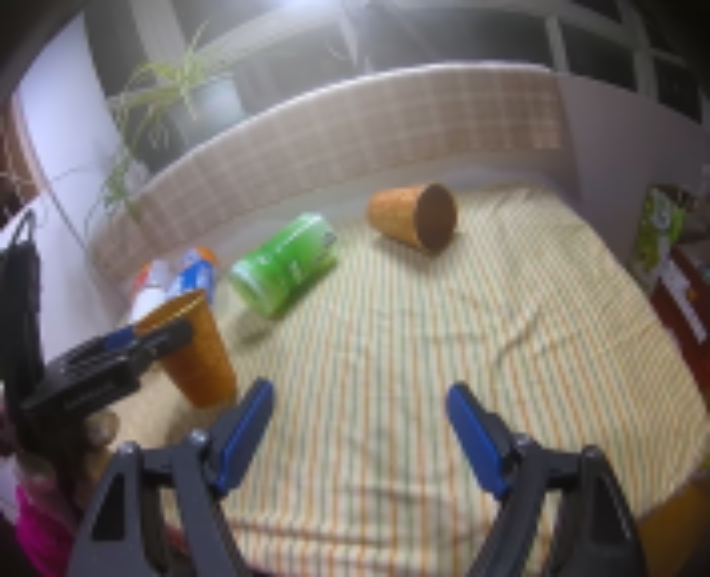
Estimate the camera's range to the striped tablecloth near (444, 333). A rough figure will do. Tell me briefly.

I'd say 8 inches.

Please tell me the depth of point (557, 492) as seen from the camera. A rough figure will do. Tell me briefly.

The depth is 4 inches.

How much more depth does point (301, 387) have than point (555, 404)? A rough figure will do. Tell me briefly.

Approximately 3 inches.

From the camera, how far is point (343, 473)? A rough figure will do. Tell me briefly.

It's roughly 6 inches from the lens.

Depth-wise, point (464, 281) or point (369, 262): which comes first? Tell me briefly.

Closer: point (464, 281)

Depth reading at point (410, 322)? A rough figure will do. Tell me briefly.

About 9 inches from the camera.

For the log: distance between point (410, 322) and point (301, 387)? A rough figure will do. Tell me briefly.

Approximately 4 inches.

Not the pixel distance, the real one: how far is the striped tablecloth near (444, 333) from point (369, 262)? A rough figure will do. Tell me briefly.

Just about 5 inches.

